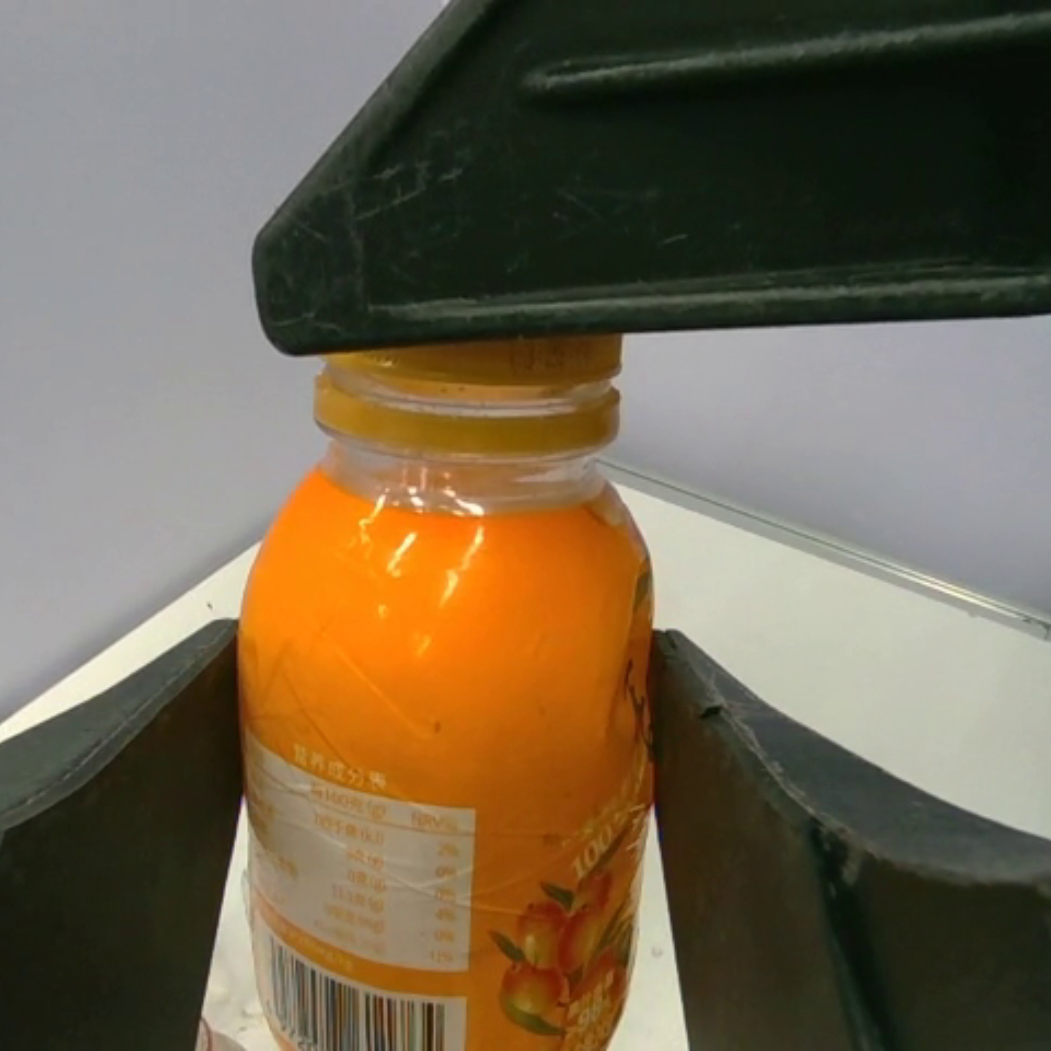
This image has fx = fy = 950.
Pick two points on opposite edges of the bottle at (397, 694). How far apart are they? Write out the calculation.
True span ≈ 5.2 cm
Endpoints: (241, 694), (642, 694)
Span in pixels = 642 - 241 = 401 px
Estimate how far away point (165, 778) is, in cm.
10.5
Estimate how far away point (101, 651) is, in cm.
83.3
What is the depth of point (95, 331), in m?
0.718
